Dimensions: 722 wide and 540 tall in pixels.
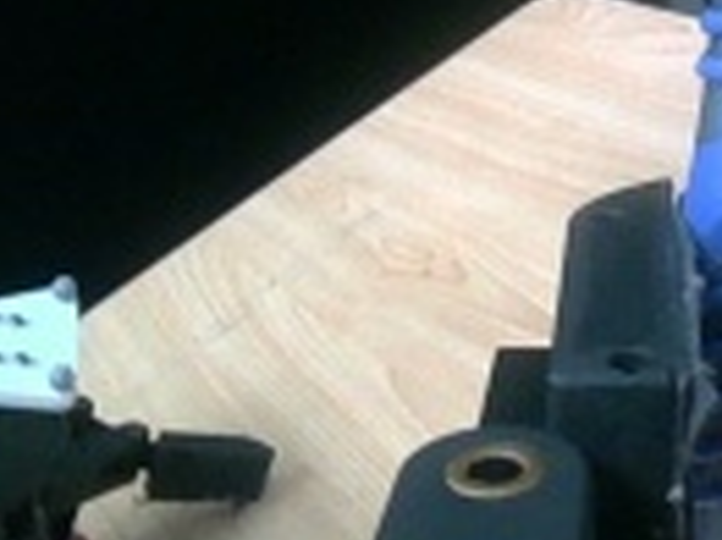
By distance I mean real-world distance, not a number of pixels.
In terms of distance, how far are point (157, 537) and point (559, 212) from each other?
0.20 meters

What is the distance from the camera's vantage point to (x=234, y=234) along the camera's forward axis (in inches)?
23.92

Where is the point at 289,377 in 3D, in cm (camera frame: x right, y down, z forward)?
(-2.6, 4.3, 50.5)

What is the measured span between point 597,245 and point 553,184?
1.460 feet

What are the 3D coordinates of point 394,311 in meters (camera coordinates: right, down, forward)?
(0.016, 0.017, 0.508)

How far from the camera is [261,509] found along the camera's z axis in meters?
0.45

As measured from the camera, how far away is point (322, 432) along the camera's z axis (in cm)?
47.0

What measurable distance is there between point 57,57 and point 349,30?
308 millimetres

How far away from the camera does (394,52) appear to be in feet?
4.41

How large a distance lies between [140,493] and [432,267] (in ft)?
0.48

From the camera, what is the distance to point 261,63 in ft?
4.12

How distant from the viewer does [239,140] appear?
1266mm

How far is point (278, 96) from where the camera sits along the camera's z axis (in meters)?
1.28

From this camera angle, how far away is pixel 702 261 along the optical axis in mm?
98

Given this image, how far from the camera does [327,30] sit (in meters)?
1.29

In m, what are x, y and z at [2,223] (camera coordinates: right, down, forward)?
(-0.308, -0.043, 1.160)
